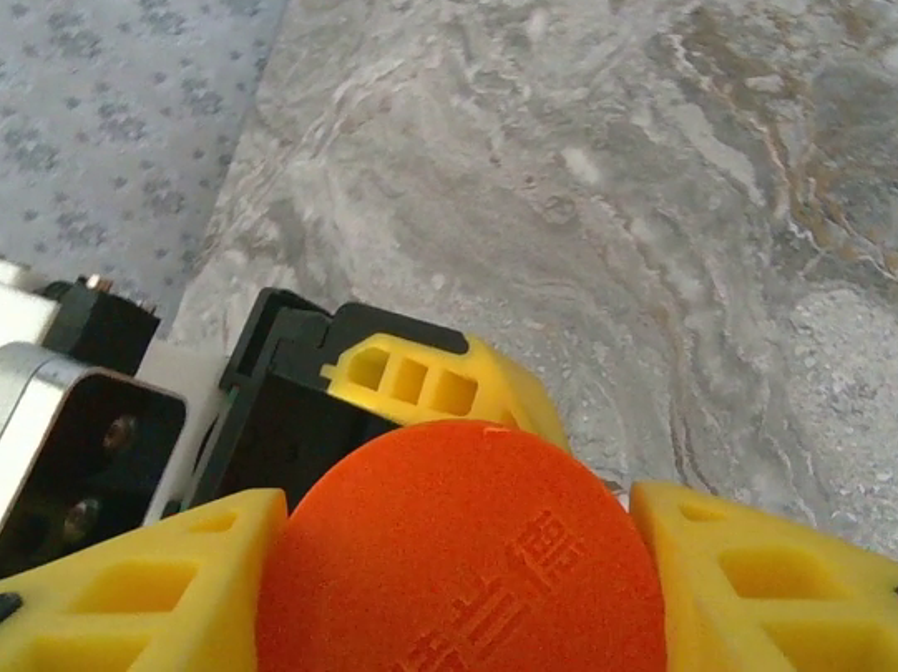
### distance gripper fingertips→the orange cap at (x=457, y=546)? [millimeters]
13 mm

